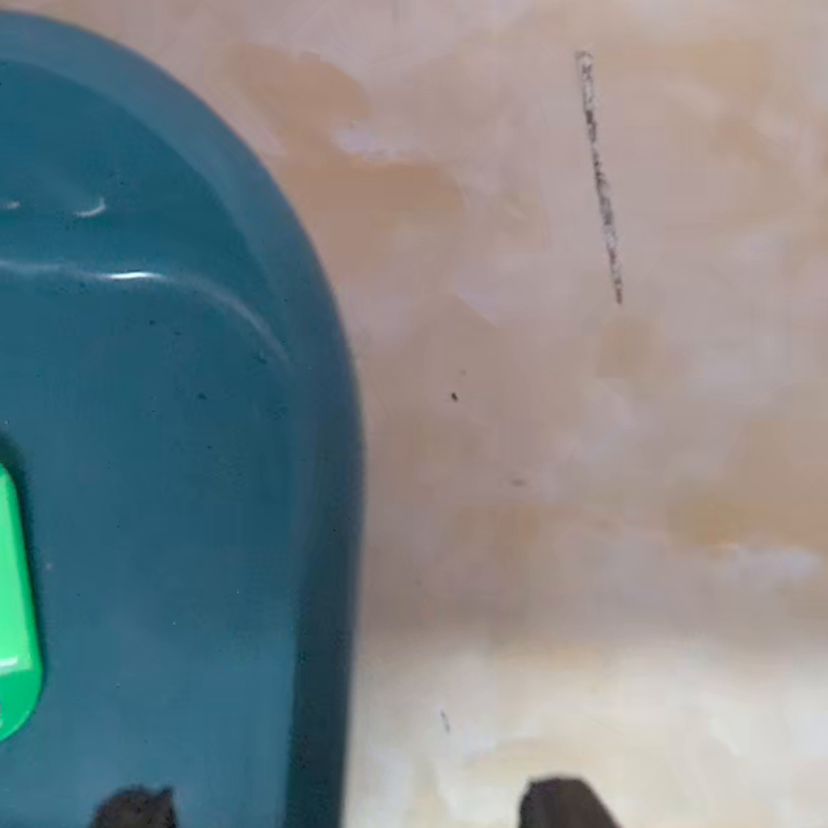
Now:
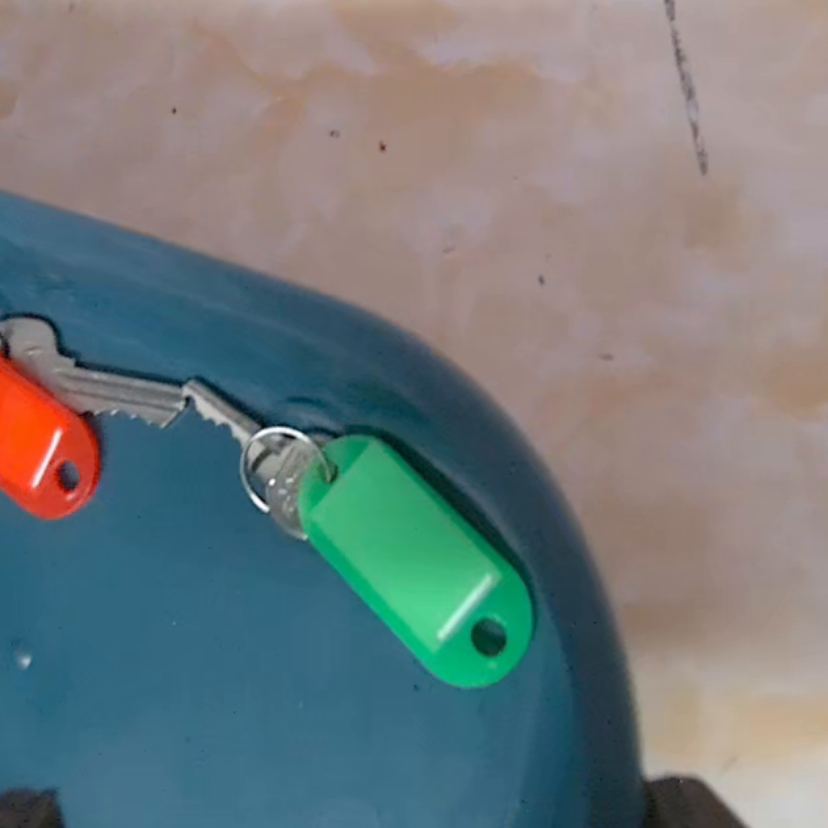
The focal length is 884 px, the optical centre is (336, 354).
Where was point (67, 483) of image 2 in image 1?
moved
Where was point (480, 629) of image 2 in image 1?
moved
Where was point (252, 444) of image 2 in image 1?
moved
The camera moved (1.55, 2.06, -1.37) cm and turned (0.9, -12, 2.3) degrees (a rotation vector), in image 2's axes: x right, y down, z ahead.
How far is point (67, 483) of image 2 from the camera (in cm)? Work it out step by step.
Same point in image 1: it moved, so can't triangulate
Depth by eye ≈ 18.8 cm
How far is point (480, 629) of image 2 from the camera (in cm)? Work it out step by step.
Same point in image 1: it moved, so can't triangulate
Depth by eye ≈ 15.3 cm
